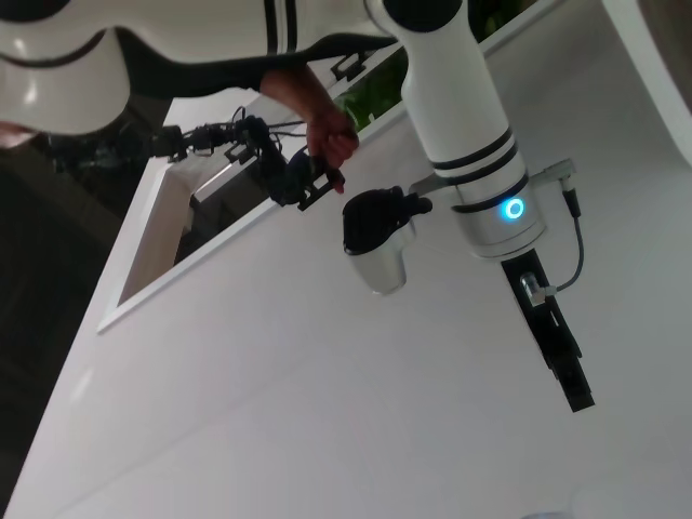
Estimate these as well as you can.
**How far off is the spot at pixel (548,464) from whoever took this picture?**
The distance between the camera and the spot at pixel (548,464) comes out to 59.2 centimeters.

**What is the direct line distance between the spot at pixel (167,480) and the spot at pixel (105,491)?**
From the spot at pixel (167,480) to the spot at pixel (105,491) it is 14.8 centimeters.

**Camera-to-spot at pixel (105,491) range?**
The spot at pixel (105,491) appears at a camera distance of 101.5 centimeters.

